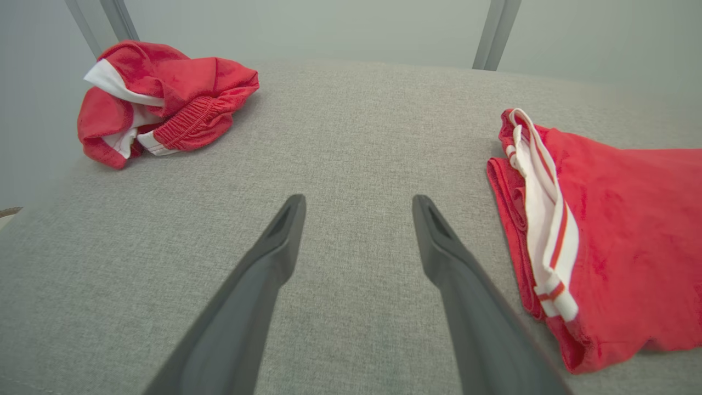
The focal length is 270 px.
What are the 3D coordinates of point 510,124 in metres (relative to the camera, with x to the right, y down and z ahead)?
(0.130, -0.053, 0.216)

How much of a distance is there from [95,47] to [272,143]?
71.3cm

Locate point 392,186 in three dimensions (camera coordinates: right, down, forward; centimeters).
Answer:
(3.3, -0.3, 20.7)

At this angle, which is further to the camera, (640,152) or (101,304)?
(640,152)

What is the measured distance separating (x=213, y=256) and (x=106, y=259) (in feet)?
0.232

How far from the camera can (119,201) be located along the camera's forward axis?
0.651ft

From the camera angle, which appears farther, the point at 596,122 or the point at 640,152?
the point at 596,122

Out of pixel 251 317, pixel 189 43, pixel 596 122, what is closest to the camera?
pixel 251 317

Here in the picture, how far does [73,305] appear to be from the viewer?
15.1cm

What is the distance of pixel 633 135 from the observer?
0.855ft

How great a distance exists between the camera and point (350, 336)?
0.473ft

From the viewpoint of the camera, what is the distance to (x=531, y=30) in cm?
59.5

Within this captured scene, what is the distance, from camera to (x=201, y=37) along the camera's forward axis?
660mm

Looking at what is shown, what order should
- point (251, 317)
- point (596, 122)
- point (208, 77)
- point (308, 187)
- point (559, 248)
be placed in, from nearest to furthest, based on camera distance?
point (251, 317) → point (559, 248) → point (308, 187) → point (208, 77) → point (596, 122)

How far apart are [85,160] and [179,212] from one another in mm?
129

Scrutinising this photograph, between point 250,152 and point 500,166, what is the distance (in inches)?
8.04

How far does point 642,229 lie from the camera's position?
16.2 centimetres

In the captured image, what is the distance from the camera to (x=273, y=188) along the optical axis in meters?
0.205

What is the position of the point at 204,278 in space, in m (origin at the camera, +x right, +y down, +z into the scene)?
(-0.088, 0.054, 0.162)

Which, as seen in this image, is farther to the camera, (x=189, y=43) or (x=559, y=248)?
(x=189, y=43)

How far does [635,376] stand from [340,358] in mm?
155

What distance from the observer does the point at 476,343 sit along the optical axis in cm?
6.2

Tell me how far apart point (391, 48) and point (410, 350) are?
2.179 feet
